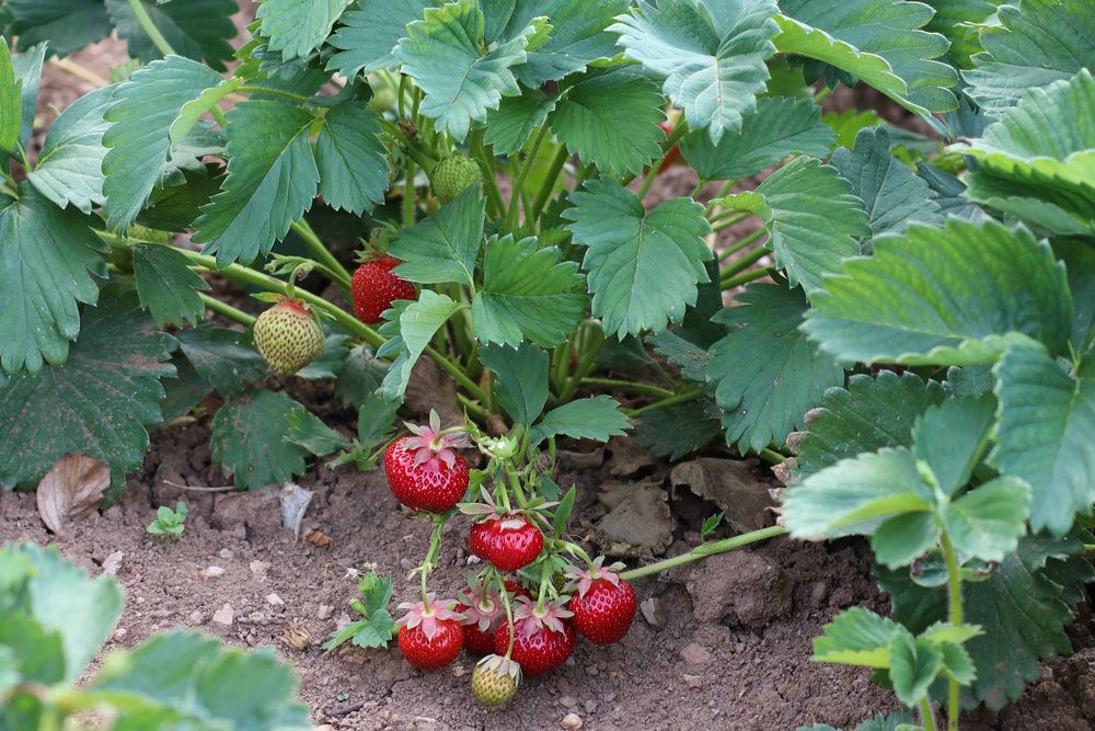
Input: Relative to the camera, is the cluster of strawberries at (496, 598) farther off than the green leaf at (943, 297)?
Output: Yes
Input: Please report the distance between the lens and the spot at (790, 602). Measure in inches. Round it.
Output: 25 inches
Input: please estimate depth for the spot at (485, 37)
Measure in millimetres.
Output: 611 millimetres
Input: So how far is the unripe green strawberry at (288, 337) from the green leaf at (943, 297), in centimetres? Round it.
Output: 26 centimetres
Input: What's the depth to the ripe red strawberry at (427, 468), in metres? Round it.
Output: 0.60 metres
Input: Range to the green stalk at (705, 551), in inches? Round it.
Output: 25 inches
